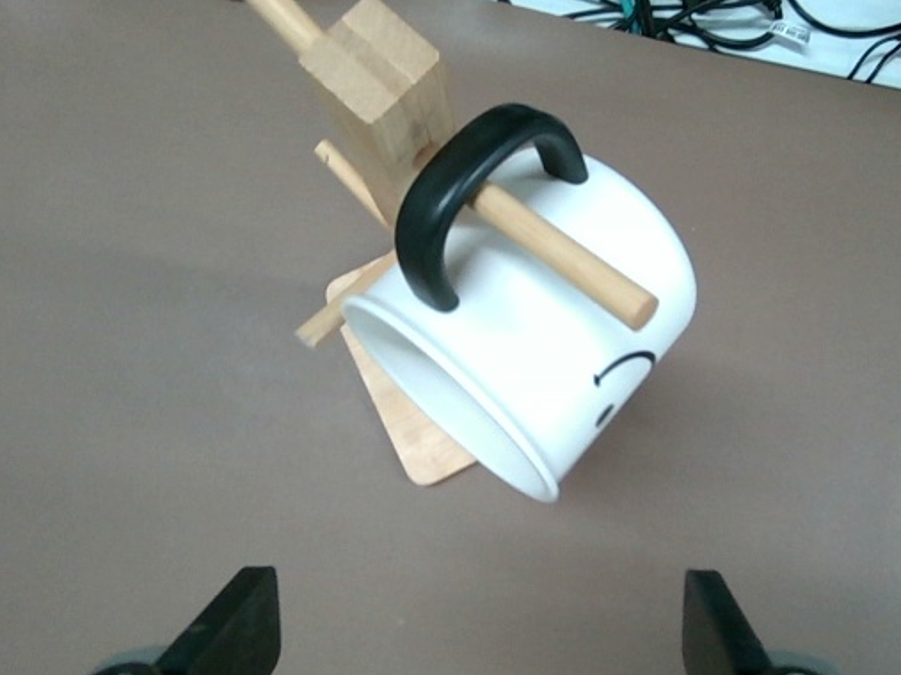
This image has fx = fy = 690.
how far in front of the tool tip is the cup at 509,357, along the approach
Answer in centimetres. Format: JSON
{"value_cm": 3.5}

